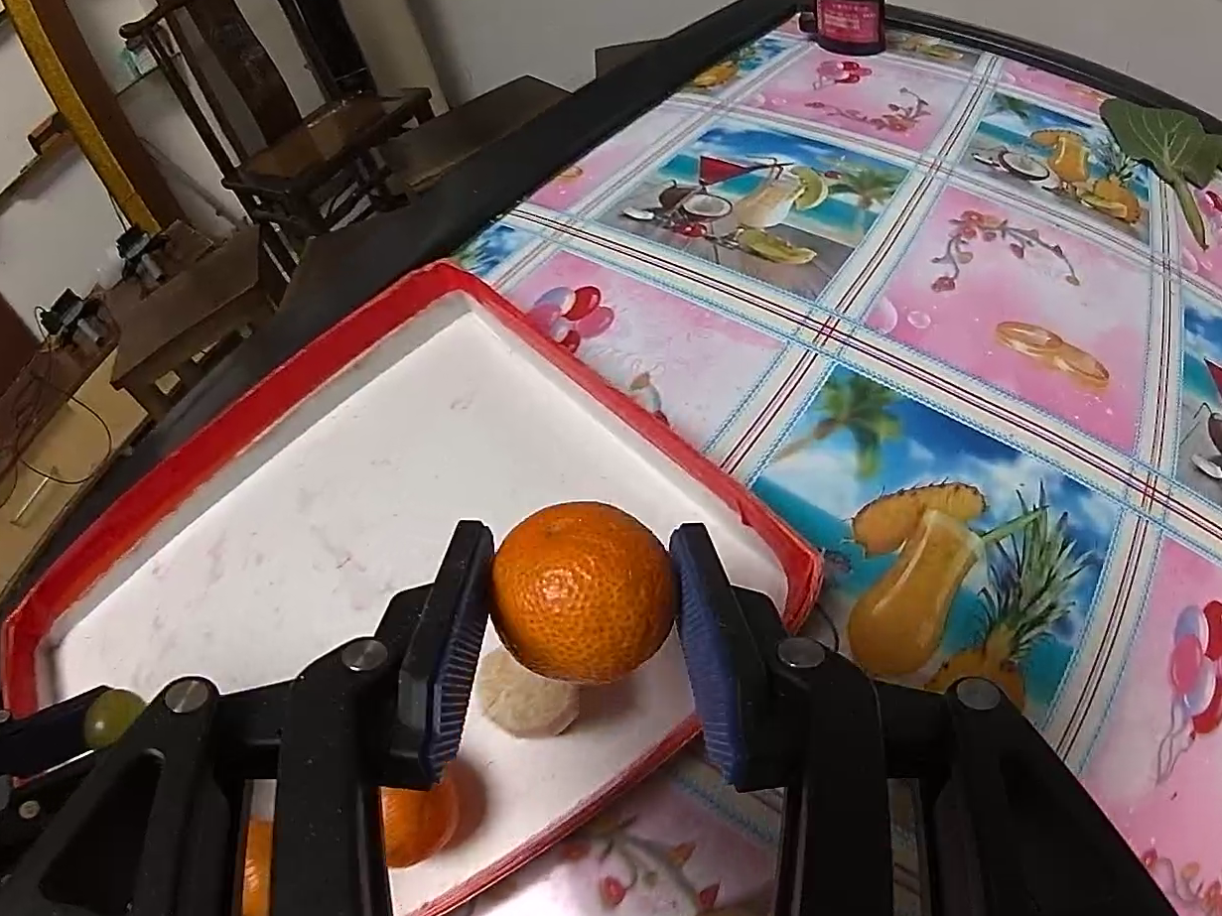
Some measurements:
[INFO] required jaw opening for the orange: 3.3 cm
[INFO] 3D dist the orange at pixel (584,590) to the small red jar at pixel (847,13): 45.3 cm
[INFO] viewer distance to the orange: 9.9 cm
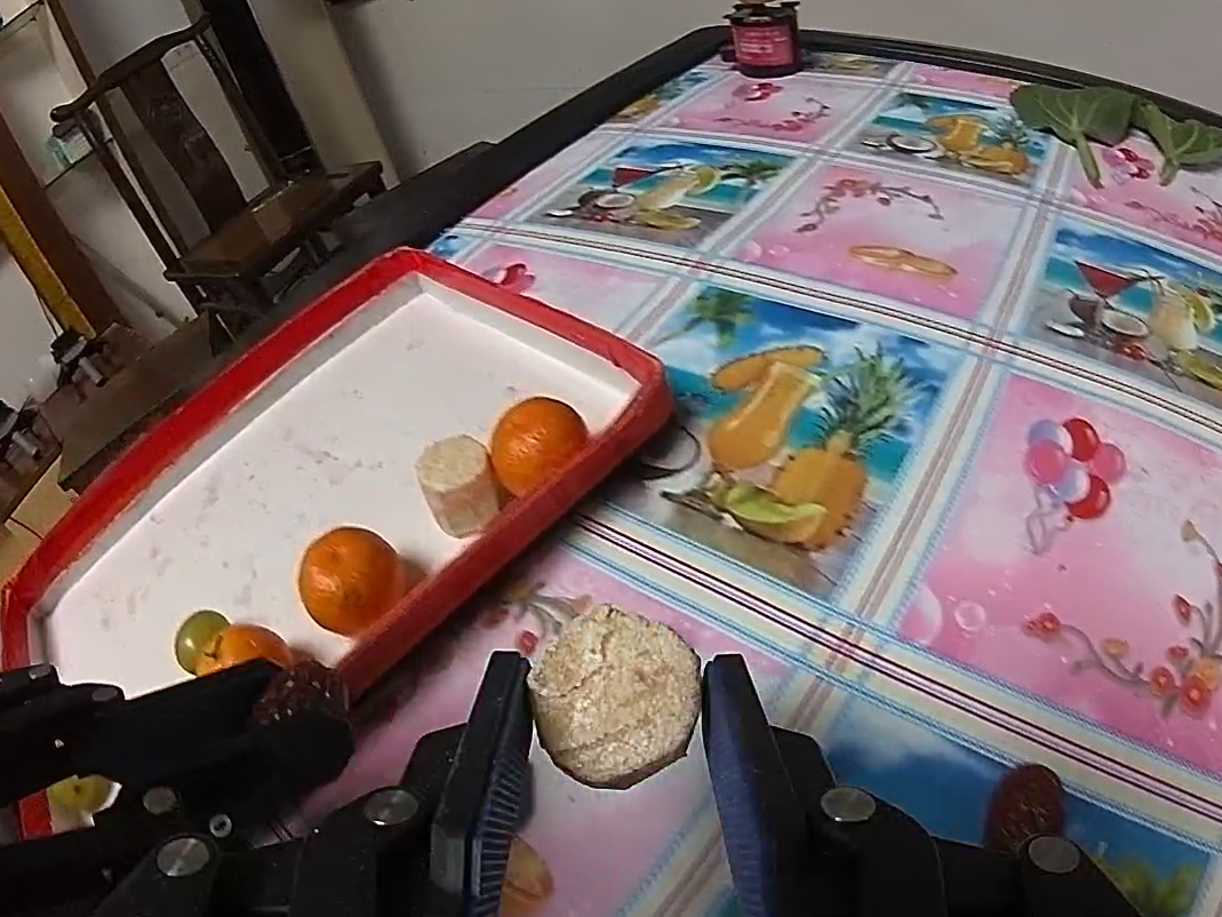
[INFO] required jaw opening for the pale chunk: 2.7 cm
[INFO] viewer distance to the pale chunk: 10.9 cm
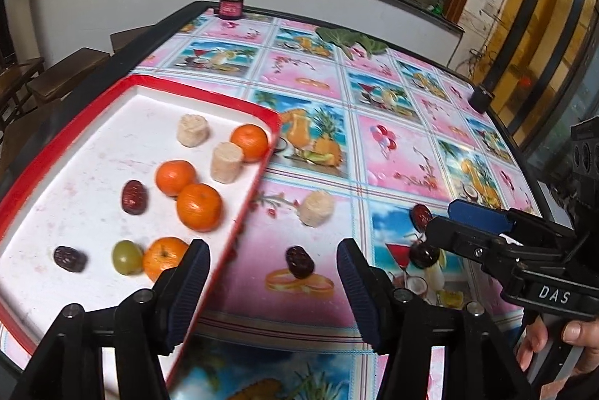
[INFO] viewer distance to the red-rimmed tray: 22.5 cm
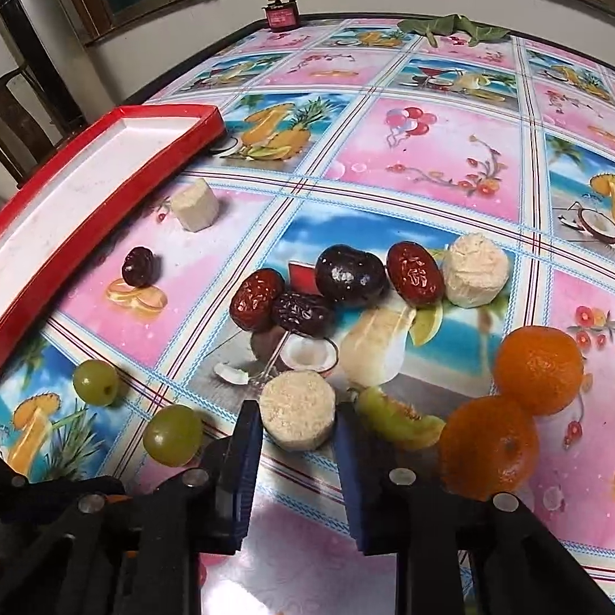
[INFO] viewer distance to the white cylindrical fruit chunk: 11.2 cm
